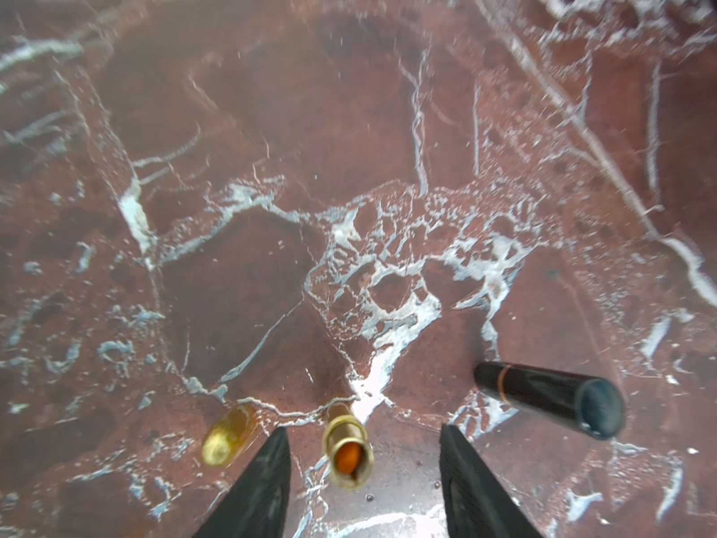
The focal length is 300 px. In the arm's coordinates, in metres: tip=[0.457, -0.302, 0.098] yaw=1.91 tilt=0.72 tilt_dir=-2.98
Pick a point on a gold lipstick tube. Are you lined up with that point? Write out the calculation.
Gold lipstick tube: at (347, 454)
Spot straight below the gripper: (344, 397)
Error right in the image ≈ -0.003 m
Error up in the image ≈ -0.012 m
Image right, in the arm's axes = (cos(yaw), sin(yaw)) = (cos(1.91), sin(1.91)) = (-0.333, 0.943)
Image up, in the arm's axes = (-sin(yaw), cos(yaw)) = (-0.943, -0.333)
Move = error right * image right + error up * image up = -0.003 * (-0.333, 0.943) + (-0.012) * (-0.943, -0.333) = (0.012, 0.001) m
Target = tip + move = (0.457, -0.302) + (0.012, 0.001) = (0.469, -0.301) m
Distance to move = sqrt(0.012^2 + 0.001^2) = 0.012 m
Lined up (within 0.02 m)? 0.012 < 0.02, so yes
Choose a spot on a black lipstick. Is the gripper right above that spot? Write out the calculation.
Black lipstick: at (550, 401)
Spot straight below the gripper: (344, 397)
Error right in the image ≈ 0.076 m
Error up in the image ≈ 0.006 m
Image right, in the arm's axes = (cos(yaw), sin(yaw)) = (cos(1.91), sin(1.91)) = (-0.333, 0.943)
Image up, in the arm's axes = (-sin(yaw), cos(yaw)) = (-0.943, -0.333)
Move = error right * image right + error up * image up = 0.076 * (-0.333, 0.943) + 0.006 * (-0.943, -0.333) = (-0.031, 0.070) m
Target = tip + move = (0.457, -0.302) + (-0.031, 0.070) = (0.426, -0.232) m
Distance to move = sqrt((-0.031)^2 + 0.070^2) = 0.077 m
Lined up (within 0.02 m)? 0.077 >= 0.02, so no
